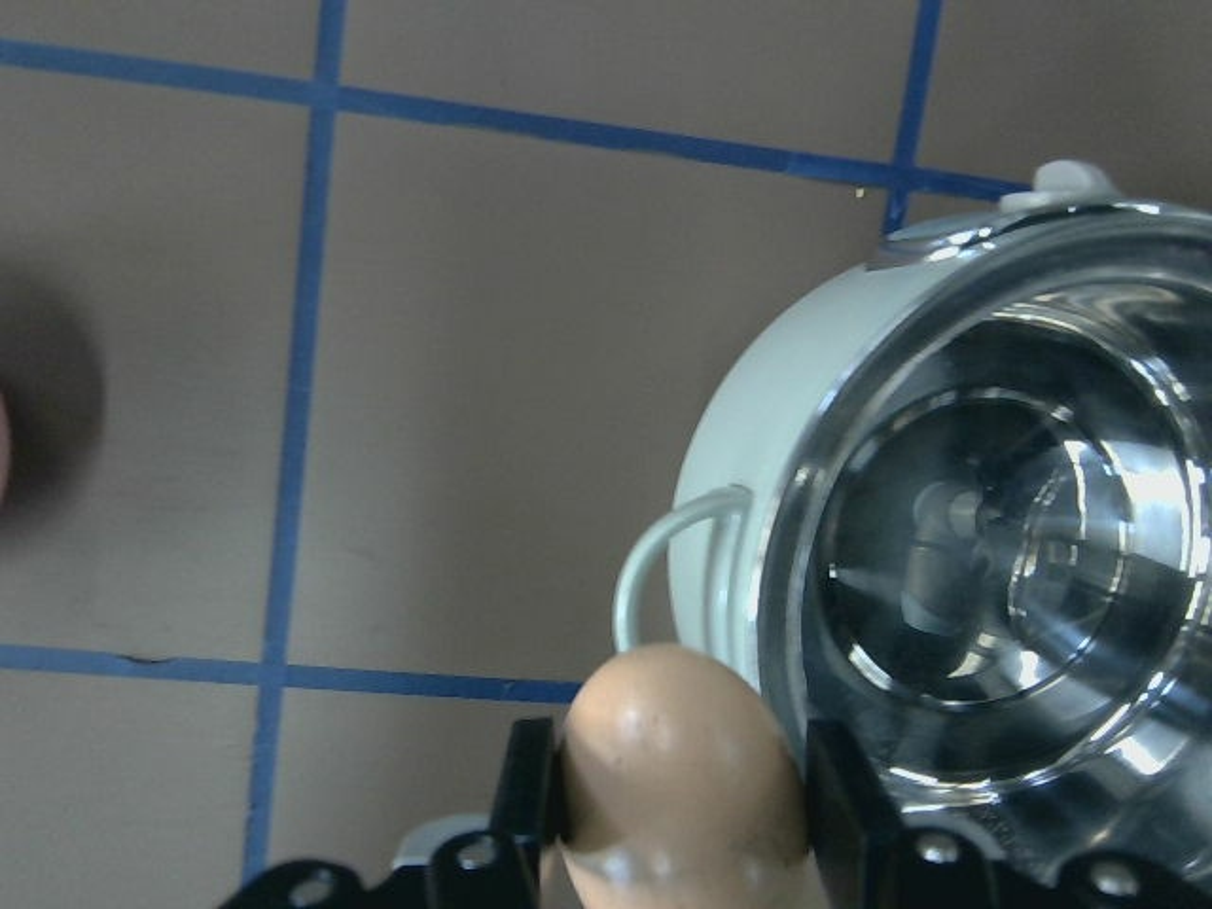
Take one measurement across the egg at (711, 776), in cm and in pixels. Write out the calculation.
True size ~ 4.0 cm
Opposite edges: (563, 776), (798, 776)
Size in the image = 798 - 563 = 235 px
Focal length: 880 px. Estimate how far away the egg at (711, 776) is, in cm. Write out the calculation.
Depth = focal length * true size / size in the image = 880 * 4.0 / 235 = 15.0 cm
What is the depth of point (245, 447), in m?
0.363
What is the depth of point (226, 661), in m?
0.372
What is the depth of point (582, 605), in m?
0.385
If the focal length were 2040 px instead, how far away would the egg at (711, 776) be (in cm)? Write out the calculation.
Depth = focal length * true size / size in the image = 2040 * 4.0 / 235 = 34.7 cm
